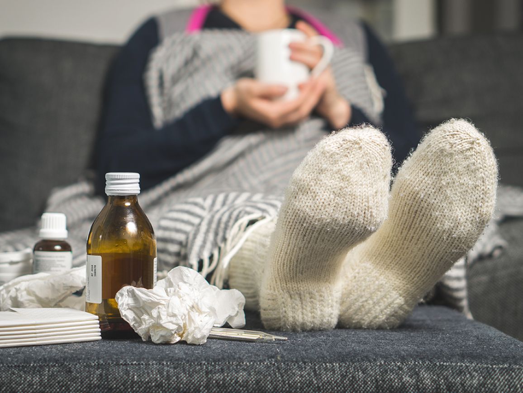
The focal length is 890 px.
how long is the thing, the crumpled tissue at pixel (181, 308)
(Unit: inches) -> 4.8
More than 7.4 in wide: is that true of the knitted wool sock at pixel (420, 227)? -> no
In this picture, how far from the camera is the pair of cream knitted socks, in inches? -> 35.1
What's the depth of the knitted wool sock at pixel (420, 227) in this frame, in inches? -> 36.9
